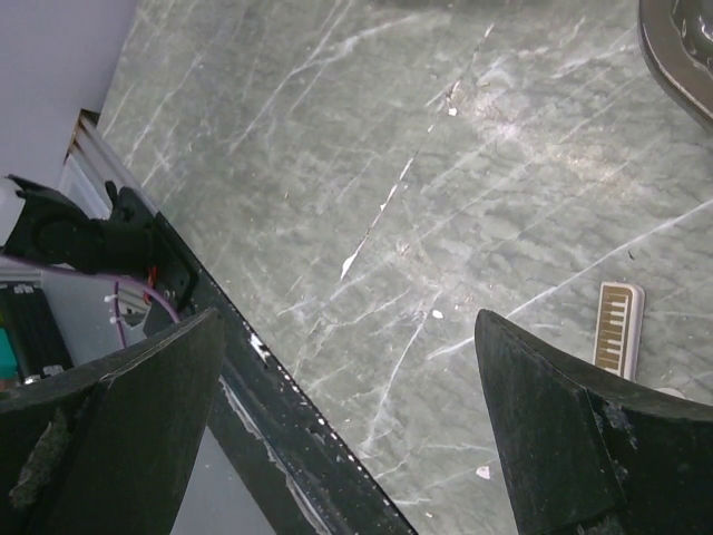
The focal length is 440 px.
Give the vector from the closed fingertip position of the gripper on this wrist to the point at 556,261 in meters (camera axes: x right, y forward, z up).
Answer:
(0.121, 0.114, 0.021)

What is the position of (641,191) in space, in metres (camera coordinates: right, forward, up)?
(0.152, 0.239, 0.041)

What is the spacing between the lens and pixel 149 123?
1.798 feet

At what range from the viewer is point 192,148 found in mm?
490

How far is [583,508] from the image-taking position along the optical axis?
7.7 centimetres

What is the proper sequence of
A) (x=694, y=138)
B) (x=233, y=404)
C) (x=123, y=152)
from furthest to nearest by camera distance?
1. (x=123, y=152)
2. (x=233, y=404)
3. (x=694, y=138)

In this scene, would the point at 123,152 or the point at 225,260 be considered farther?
the point at 123,152

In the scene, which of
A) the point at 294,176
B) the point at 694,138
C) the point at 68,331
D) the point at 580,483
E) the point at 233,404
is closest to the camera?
the point at 580,483

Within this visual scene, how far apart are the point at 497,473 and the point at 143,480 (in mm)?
241

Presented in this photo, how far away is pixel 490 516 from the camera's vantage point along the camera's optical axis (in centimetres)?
27.9

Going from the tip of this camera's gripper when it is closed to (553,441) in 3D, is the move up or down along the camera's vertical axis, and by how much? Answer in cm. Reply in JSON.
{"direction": "down", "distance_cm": 1.8}

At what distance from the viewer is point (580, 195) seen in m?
0.257

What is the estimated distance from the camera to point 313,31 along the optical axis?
0.388m

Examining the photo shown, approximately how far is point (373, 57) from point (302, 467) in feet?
1.130

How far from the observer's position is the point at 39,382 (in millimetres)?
86

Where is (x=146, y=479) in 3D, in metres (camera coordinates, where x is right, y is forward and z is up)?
(-0.049, 0.098, -0.048)

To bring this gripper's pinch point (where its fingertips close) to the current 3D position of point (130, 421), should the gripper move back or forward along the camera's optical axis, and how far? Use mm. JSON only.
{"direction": "back", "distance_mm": 58}

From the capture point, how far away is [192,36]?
1.640 feet

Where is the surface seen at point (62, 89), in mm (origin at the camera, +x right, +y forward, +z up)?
(-434, 623, 252)

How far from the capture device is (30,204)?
391 millimetres

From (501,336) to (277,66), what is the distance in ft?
1.240

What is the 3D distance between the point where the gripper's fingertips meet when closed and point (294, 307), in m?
0.245

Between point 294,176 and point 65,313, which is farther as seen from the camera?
point 65,313

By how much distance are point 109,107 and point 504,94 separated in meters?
0.570

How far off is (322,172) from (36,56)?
1.624 feet

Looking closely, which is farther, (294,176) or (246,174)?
(246,174)

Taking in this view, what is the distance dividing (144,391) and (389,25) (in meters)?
0.334
